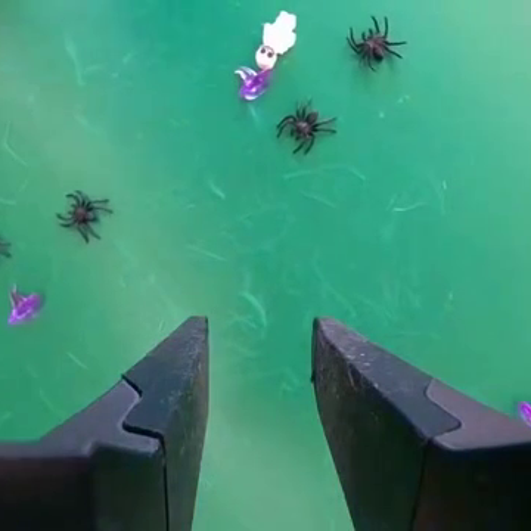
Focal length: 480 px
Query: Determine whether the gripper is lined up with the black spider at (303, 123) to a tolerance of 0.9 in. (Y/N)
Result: N.
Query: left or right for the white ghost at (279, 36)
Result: right
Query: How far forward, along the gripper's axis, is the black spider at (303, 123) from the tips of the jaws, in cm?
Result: 19.8
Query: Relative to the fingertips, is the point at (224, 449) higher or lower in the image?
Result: Lower.
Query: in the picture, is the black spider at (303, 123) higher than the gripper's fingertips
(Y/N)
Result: Y.
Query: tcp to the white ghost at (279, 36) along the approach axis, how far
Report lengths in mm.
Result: 221
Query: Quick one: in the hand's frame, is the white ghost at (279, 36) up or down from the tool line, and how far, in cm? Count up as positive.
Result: 8.2
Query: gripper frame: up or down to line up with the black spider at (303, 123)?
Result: up
